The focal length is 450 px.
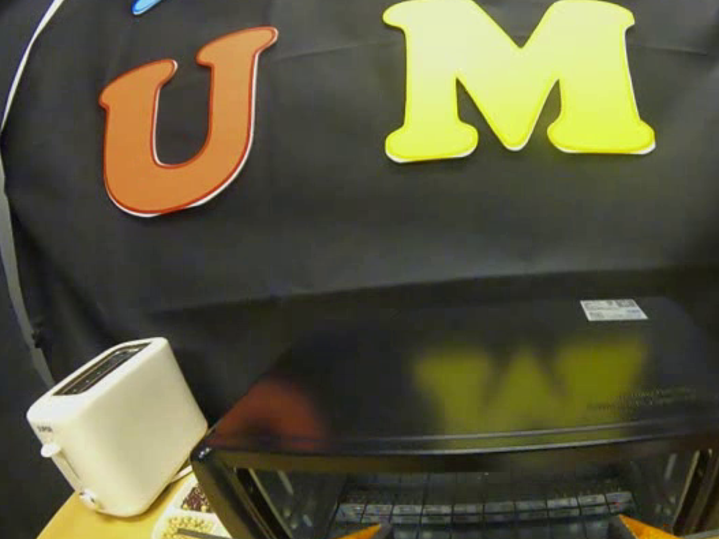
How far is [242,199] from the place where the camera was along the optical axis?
56.0 centimetres

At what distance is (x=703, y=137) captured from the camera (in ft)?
1.342

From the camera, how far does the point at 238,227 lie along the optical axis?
0.565m

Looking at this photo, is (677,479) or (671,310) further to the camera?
(671,310)

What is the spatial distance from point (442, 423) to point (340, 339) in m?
0.153

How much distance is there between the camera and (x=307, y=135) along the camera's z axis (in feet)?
1.746

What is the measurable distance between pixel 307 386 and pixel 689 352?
234 millimetres

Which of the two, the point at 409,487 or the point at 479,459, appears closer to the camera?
the point at 479,459

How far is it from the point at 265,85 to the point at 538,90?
34.6cm

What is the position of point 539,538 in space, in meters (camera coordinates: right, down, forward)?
(0.115, 0.214, 0.232)

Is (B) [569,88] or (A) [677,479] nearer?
(A) [677,479]

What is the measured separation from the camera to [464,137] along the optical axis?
49.3 centimetres

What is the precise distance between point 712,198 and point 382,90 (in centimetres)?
44.6

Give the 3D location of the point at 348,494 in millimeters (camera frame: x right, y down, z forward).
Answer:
(-21, 206, 319)

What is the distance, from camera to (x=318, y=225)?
1.780ft

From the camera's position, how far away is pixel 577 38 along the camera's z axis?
442 mm

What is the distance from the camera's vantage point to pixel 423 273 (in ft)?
1.710

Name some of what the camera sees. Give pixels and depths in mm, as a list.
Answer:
- electric oven [512,450]: 154 mm
